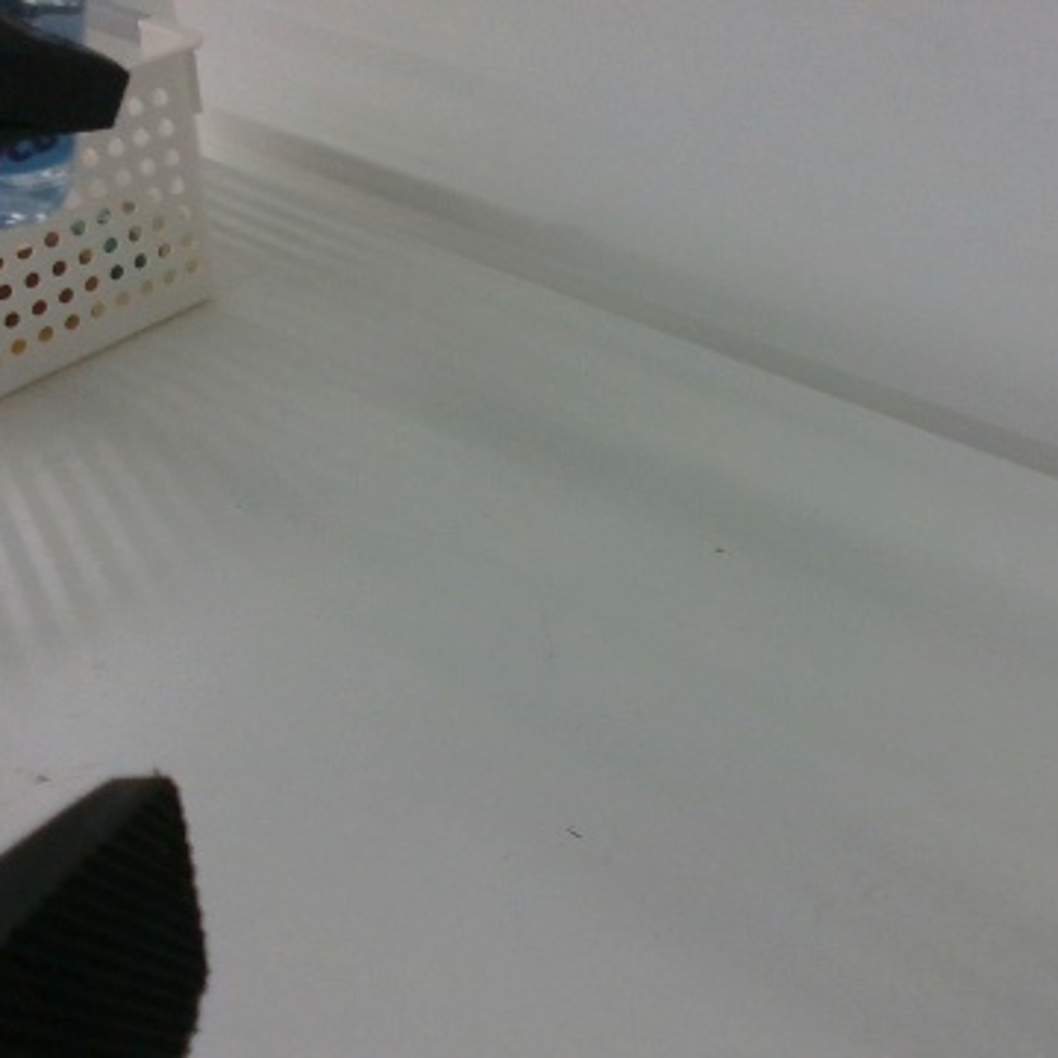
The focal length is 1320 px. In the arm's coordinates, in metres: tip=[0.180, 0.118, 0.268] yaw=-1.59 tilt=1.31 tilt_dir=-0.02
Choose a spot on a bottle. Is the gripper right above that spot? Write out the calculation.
Bottle: pixel (1, 195)
Where the gripper would land: below the picture
Offset right in the picture: about -0.203 m
Offset up in the picture: about 0.326 m
Picture right, in the arm's axes = (cos(yaw), sin(yaw)) = (cos(-1.59), sin(-1.59)) = (-0.019, -1.000)
Picture up, in the arm's axes = (-sin(yaw), cos(yaw)) = (1.000, -0.019)
Move = offset right * picture right + offset up * picture up = -0.203 * (-0.019, -1.000) + 0.326 * (1.000, -0.019) = (0.330, 0.197) m
Target = tip + move = (0.180, 0.118) + (0.330, 0.197) = (0.510, 0.315) m
Length of the move = sqrt(0.330^2 + 0.197^2) = 0.384 m
Lined up (within 0.02 m)? 0.384 >= 0.02, so no
